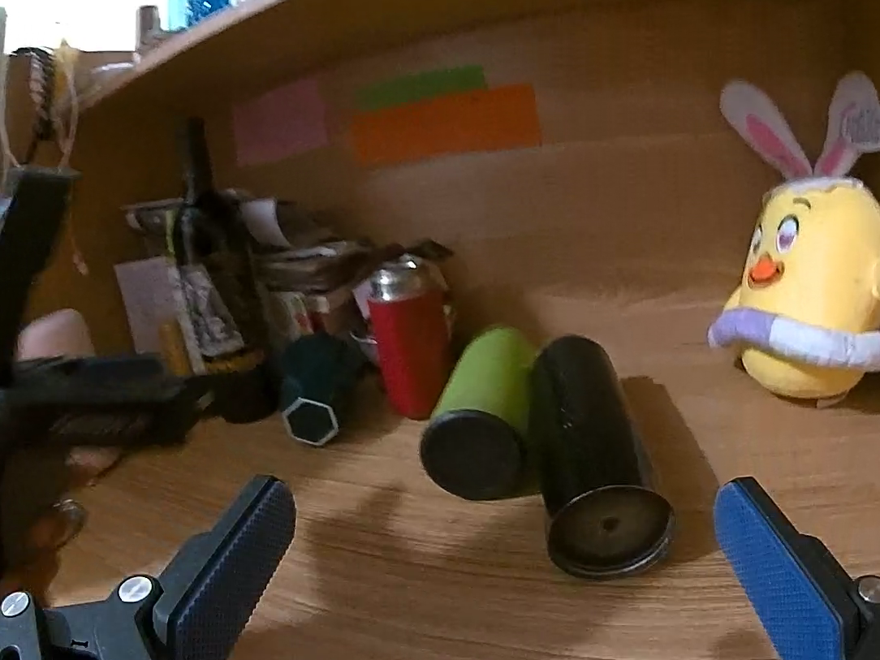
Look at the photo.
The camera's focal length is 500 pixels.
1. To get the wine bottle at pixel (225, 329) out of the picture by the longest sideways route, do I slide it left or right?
right
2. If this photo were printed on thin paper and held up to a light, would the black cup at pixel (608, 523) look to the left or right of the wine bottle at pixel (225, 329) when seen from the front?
right
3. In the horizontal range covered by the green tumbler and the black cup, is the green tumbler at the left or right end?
left
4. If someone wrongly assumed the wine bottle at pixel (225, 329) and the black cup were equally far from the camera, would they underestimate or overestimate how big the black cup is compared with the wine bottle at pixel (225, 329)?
overestimate
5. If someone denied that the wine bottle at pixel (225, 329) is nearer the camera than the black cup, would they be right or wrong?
right
